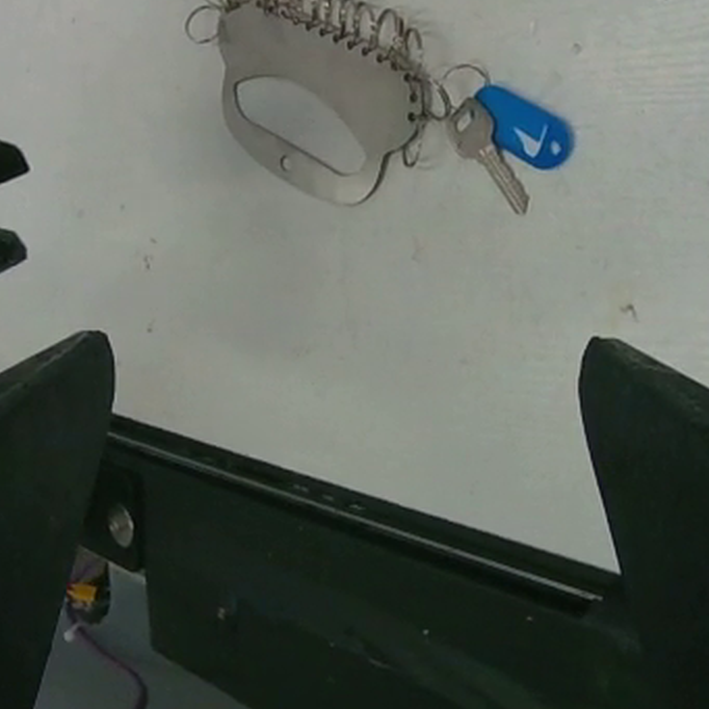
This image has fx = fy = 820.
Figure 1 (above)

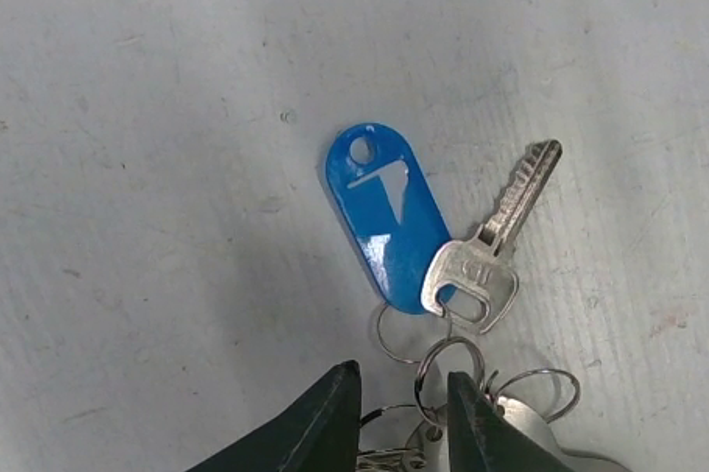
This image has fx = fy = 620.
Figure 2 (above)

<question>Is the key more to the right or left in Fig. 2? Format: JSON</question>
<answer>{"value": "right"}</answer>
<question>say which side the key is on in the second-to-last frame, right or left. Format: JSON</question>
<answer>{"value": "right"}</answer>
